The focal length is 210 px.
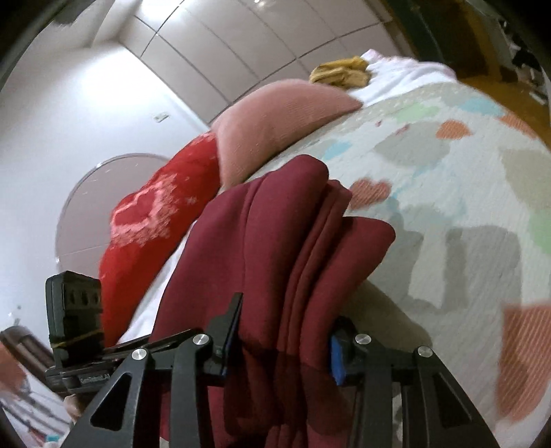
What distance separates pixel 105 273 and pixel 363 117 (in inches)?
30.90

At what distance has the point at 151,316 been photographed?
1.396 ft

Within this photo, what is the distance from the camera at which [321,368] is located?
8.1cm

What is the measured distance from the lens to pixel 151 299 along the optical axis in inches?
20.21

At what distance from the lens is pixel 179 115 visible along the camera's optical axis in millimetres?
1800

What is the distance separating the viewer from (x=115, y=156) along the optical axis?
48.59 inches

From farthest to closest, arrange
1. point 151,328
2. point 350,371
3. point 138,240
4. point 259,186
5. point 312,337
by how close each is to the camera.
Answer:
point 138,240 → point 151,328 → point 259,186 → point 312,337 → point 350,371

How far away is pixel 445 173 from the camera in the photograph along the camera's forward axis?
0.172m

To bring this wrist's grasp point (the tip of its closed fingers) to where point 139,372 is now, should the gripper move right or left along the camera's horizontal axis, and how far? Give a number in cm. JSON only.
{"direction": "left", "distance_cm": 5.0}

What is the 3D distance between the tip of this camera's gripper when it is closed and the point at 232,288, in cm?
4.0

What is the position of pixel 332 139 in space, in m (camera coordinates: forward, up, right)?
(0.389, 0.215, 0.114)

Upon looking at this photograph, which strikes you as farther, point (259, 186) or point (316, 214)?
point (259, 186)

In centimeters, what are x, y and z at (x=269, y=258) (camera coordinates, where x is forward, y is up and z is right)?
(10.6, -0.7, -0.4)

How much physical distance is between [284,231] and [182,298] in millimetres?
114

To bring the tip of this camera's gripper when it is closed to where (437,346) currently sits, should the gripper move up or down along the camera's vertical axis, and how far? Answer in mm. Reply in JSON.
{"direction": "down", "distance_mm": 36}

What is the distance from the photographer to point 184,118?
1.859m

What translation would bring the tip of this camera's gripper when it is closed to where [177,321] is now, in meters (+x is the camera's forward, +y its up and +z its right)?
(0.030, -0.030, -0.085)

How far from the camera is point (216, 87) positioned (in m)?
1.669

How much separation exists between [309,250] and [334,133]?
15.57 inches

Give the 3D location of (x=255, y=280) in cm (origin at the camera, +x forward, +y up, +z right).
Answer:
(10.6, -1.8, -1.1)

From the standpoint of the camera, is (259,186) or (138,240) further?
(138,240)

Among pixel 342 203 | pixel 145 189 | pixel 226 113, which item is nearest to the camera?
pixel 342 203

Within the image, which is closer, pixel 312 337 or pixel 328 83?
pixel 312 337

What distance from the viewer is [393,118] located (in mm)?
303

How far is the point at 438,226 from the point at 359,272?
13.1 centimetres

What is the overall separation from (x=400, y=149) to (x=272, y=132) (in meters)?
0.312

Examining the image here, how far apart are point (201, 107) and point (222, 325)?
2.499 meters
